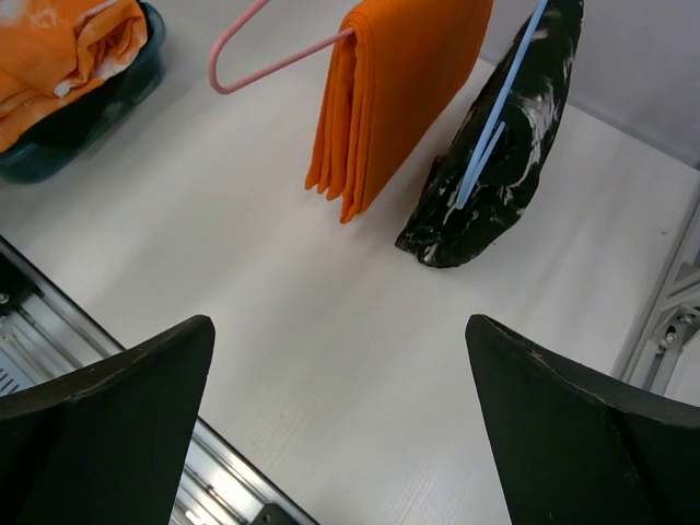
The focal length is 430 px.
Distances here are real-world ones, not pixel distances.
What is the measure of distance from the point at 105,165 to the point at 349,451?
1.769 feet

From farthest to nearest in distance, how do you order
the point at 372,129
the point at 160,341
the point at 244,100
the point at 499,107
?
1. the point at 244,100
2. the point at 372,129
3. the point at 499,107
4. the point at 160,341

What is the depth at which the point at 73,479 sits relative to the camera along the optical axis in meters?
0.073

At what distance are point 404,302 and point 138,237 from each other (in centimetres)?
37.5

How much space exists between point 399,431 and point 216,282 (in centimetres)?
29.7

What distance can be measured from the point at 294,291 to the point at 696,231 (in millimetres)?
531

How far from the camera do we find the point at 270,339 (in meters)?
0.533

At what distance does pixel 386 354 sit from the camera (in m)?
0.525

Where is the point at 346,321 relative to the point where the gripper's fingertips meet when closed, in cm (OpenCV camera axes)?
(-0.1, 4.9, 39.4)

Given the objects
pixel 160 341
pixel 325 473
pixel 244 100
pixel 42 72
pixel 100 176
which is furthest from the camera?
pixel 244 100

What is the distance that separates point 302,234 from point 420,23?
30.2cm

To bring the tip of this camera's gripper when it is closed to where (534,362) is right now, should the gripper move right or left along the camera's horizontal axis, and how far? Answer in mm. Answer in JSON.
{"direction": "right", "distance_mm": 48}

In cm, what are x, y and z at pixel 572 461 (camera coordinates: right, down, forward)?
(4.3, 3.8, 8.2)

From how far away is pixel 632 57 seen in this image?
605 mm

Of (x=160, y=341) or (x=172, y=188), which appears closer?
(x=160, y=341)

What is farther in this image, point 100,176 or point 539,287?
point 100,176

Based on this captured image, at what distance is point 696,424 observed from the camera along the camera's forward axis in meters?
0.066

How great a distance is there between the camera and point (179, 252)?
582 mm

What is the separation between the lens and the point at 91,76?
56.6 centimetres

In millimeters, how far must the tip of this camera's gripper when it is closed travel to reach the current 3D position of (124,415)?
75

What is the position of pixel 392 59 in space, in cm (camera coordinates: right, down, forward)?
(3.6, -17.7, 36.5)

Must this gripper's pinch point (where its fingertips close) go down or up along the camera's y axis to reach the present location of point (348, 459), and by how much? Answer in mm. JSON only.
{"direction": "down", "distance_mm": 197}

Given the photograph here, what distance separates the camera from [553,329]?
537 mm

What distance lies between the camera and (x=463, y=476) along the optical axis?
0.472m

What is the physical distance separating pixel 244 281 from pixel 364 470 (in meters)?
0.274

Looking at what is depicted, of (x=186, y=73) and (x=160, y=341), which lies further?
(x=186, y=73)

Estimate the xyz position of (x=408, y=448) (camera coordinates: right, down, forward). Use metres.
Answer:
(0.066, 0.207, 0.483)
